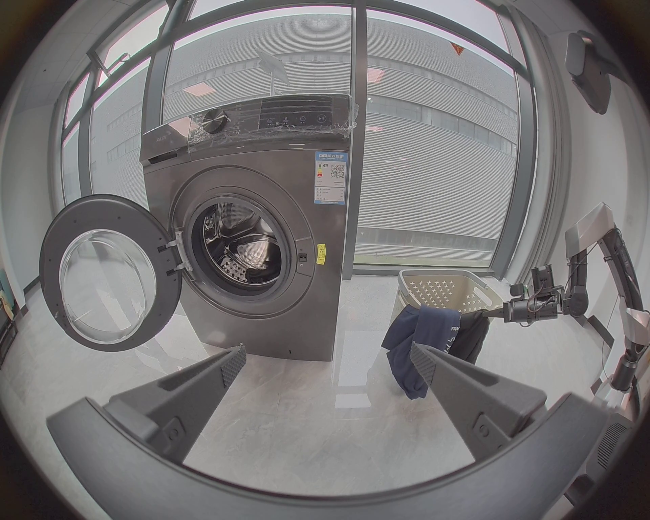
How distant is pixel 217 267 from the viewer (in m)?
0.549

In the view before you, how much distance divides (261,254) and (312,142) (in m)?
0.551

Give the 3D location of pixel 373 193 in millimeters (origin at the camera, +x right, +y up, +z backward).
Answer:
(319, 435, -1087)

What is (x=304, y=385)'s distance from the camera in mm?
555

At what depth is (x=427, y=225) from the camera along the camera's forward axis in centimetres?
118.1

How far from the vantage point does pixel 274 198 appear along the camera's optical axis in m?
0.377

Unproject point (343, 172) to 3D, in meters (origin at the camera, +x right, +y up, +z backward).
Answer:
(0.037, 0.181, -0.341)

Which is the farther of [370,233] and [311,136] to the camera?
[370,233]

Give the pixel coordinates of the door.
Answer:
(109, 272)

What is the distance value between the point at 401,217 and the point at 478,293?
29.00 inches

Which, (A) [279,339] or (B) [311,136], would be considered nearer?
(B) [311,136]

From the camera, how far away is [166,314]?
1.391 feet

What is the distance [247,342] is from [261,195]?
0.536m

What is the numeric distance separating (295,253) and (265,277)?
269mm

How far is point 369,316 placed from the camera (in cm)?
89.2

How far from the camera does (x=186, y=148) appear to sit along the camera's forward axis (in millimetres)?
307

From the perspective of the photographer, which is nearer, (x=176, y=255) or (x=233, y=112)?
(x=233, y=112)

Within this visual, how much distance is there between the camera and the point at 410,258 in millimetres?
1307
